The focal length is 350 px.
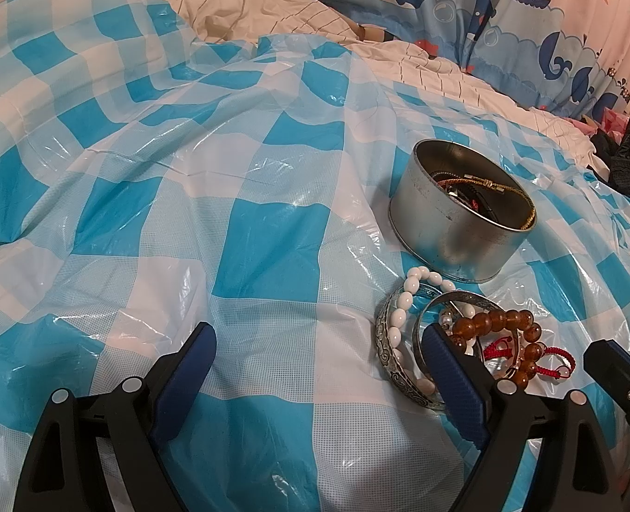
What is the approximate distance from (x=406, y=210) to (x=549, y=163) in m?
0.44

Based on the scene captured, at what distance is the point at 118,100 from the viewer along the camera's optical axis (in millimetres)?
209

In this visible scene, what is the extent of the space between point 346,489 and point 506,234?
0.14 m

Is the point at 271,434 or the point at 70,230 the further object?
the point at 70,230

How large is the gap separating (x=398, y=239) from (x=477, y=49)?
39.77 inches

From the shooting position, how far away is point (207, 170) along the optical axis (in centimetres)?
16.4

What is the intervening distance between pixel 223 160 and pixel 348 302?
0.12 meters

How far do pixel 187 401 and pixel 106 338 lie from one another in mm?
58

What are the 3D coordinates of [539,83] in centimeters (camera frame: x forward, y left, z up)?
(62.6, -77.0, 58.6)

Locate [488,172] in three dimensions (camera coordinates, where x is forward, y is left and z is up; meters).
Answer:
(0.191, -0.136, 0.065)

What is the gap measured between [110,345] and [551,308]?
263 mm

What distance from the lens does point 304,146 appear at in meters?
0.19

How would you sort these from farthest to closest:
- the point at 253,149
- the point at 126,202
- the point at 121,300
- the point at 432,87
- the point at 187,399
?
the point at 432,87
the point at 253,149
the point at 126,202
the point at 121,300
the point at 187,399

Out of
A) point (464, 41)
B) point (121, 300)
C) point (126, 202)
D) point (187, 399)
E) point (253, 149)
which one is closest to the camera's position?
point (187, 399)

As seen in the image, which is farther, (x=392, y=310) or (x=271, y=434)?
(x=392, y=310)

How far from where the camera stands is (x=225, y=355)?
4.51 inches

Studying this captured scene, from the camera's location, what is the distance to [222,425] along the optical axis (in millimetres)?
93

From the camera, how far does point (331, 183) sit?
0.543 ft

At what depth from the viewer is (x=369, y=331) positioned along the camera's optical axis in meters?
0.13

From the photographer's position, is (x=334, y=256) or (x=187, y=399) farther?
(x=334, y=256)

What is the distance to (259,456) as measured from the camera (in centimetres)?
8.4

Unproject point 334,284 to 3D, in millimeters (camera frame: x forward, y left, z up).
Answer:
(136, -9, -13)

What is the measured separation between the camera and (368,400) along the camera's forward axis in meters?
0.10
